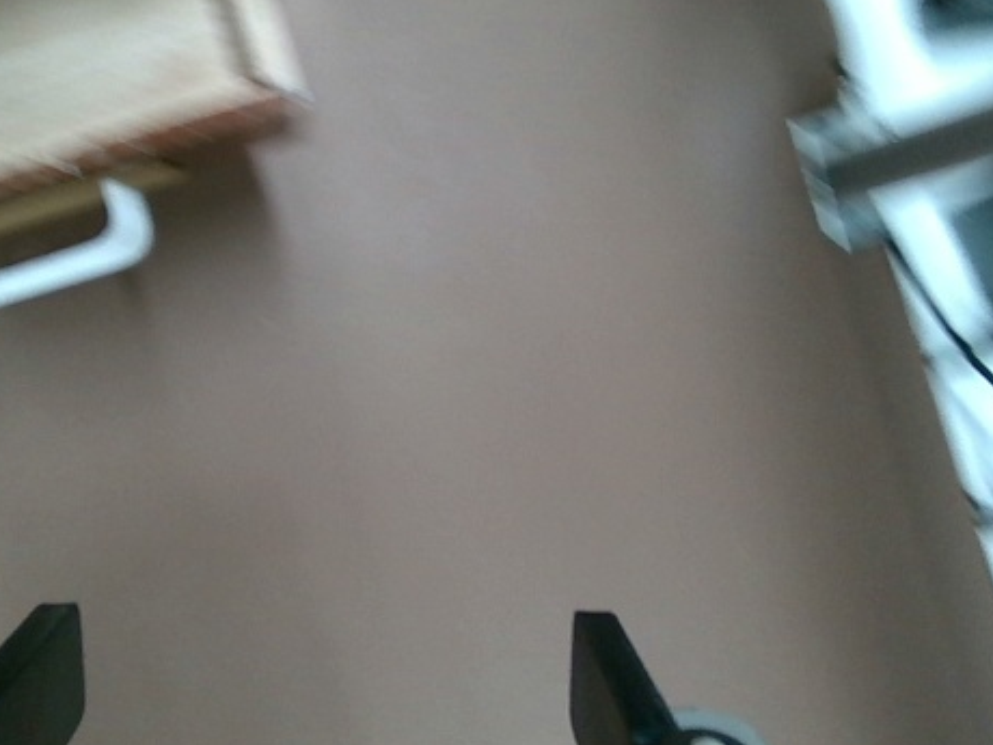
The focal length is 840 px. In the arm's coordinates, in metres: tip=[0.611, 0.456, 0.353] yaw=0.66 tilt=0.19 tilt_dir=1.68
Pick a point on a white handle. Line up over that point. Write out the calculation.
White handle: at (128, 238)
Where the gripper would land: (311, 449)
Error right in the picture ≈ -0.084 m
Error up in the picture ≈ 0.112 m
Picture right, in the arm's axes = (cos(yaw), sin(yaw)) = (cos(0.66), sin(0.66)) = (0.790, 0.613)
Picture up, in the arm's axes = (-sin(yaw), cos(yaw)) = (-0.613, 0.790)
Move = error right × picture right + error up × picture up = -0.084 × (0.790, 0.613) + 0.112 × (-0.613, 0.790) = (-0.135, 0.037) m
New position = tip + move = (0.611, 0.456) + (-0.135, 0.037) = (0.476, 0.493) m
Distance to move = √((-0.135)² + 0.037²) = 0.140 m
Lined up to begin with (within 0.02 m)? 0.140 ≥ 0.02, so no
